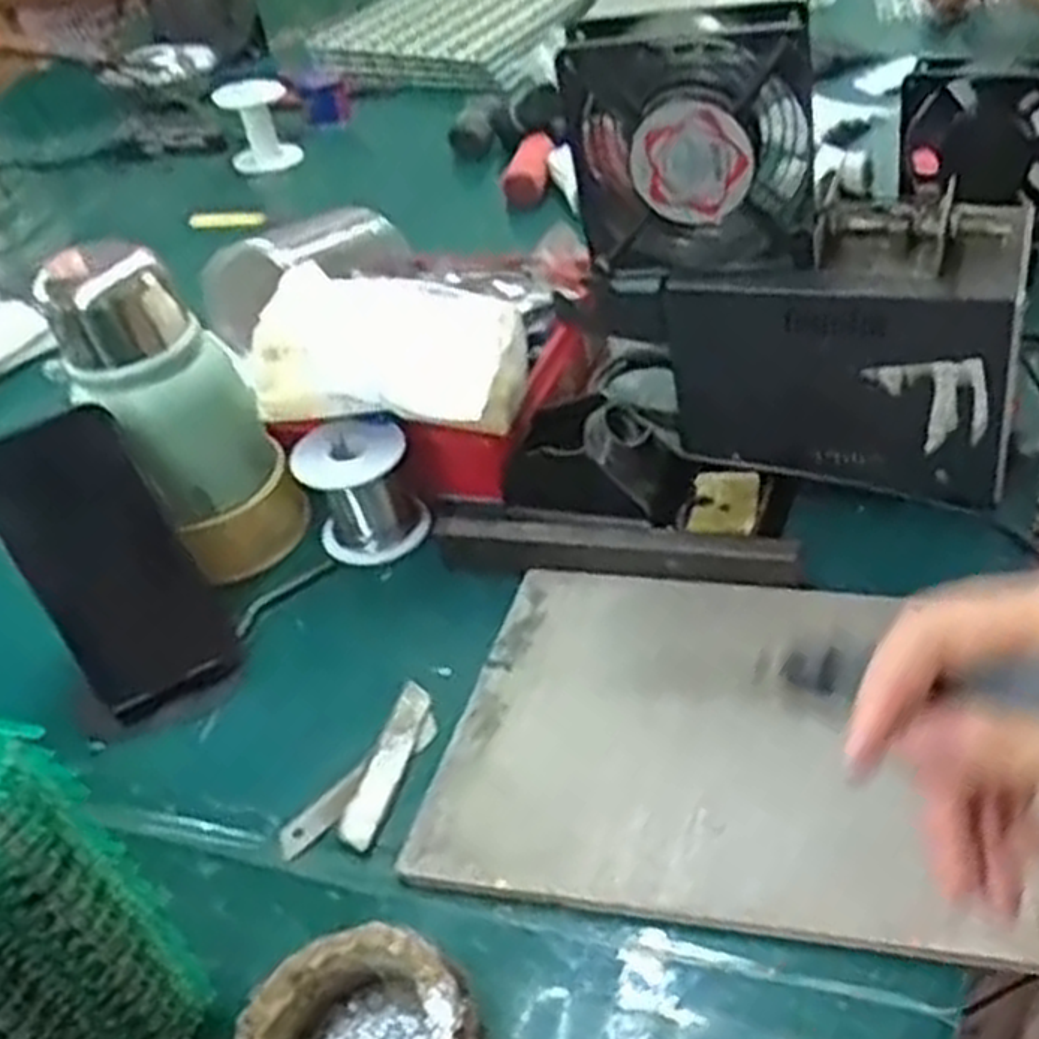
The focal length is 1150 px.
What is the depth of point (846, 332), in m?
0.596
